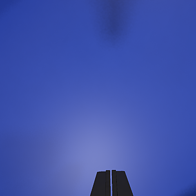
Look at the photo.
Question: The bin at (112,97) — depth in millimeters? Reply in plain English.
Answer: The bin at (112,97) appears at a camera distance of 188 millimeters.

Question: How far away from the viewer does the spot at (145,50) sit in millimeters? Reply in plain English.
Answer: Measured from the camera, the spot at (145,50) is 178 millimeters away.

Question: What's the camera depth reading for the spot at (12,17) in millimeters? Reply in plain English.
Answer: The distance from the camera to the spot at (12,17) is 173 millimeters.

